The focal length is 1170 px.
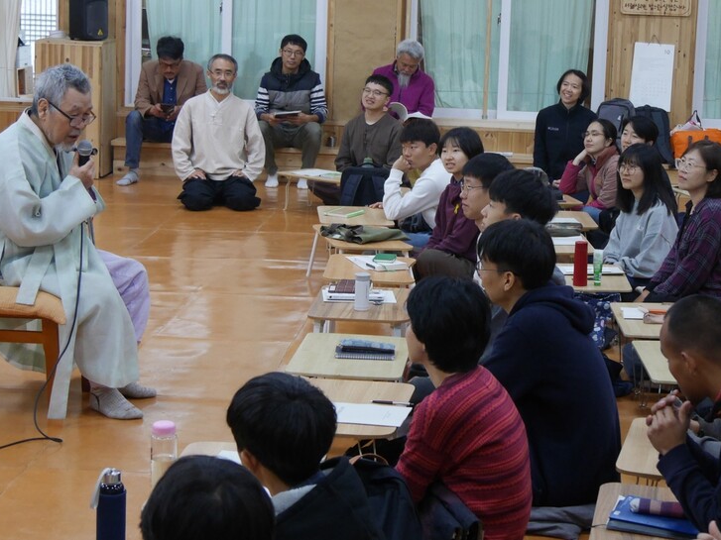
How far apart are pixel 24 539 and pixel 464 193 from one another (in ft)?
8.24

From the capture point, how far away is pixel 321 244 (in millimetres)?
8201

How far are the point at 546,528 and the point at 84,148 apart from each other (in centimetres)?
249

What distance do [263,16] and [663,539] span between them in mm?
9403

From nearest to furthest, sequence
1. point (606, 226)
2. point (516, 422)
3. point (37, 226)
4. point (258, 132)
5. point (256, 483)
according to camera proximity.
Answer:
point (256, 483) < point (516, 422) < point (37, 226) < point (606, 226) < point (258, 132)

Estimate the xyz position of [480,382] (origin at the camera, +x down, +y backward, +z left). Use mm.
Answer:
(261, -2706, -277)

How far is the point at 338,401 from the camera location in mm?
3369

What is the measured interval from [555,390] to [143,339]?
2949 mm

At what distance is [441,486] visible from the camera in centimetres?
271

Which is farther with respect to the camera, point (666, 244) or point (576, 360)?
point (666, 244)

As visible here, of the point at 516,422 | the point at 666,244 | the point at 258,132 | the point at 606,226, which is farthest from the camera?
the point at 258,132

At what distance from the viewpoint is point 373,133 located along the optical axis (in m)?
9.01

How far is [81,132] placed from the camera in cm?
458

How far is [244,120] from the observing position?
9694 millimetres

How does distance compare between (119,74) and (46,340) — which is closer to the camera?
(46,340)

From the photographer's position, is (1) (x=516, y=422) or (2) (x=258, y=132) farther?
(2) (x=258, y=132)

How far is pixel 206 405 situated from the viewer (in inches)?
184

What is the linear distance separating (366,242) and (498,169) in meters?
1.15

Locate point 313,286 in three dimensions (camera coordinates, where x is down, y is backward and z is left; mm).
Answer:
(99, -6877, 274)

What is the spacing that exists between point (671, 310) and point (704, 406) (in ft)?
3.19

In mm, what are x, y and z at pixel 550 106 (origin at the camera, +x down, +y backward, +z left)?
(-1397, -10001, -1625)

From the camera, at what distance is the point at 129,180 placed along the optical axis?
1046 cm

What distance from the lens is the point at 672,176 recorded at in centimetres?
1000
